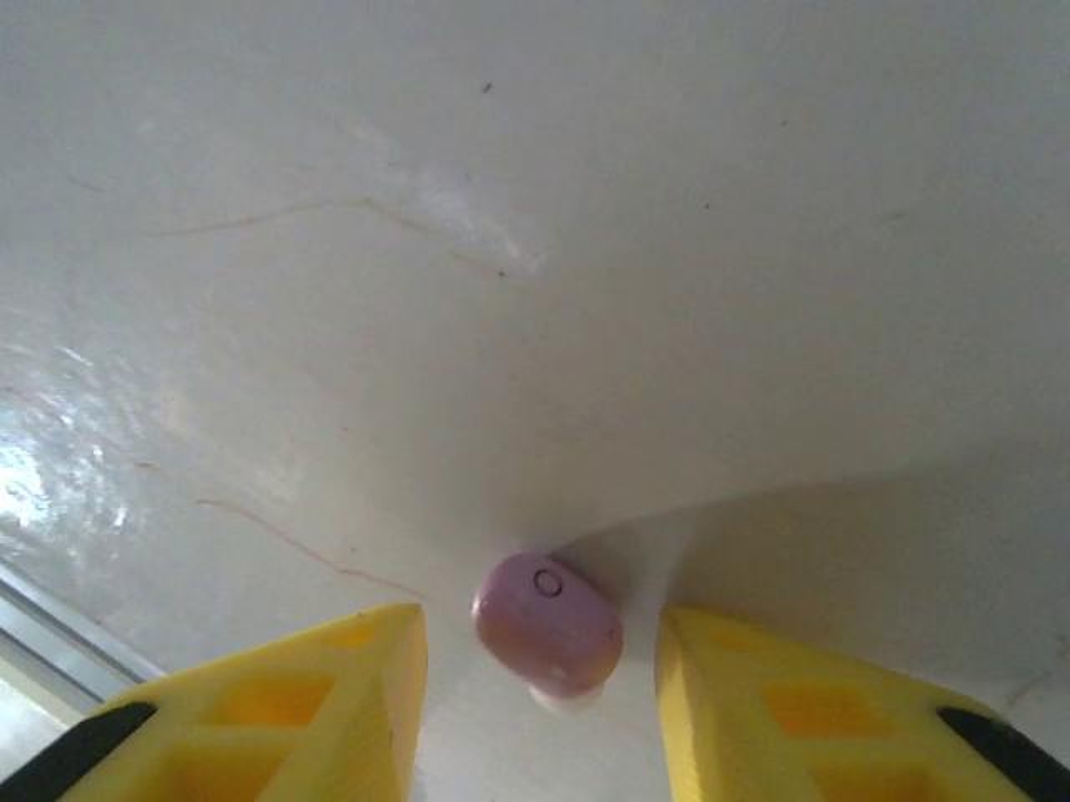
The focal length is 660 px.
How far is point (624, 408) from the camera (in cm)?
7.9
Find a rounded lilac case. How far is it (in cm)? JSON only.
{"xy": [540, 617], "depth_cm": 8.9}
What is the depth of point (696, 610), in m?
0.087
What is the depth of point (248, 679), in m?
0.069
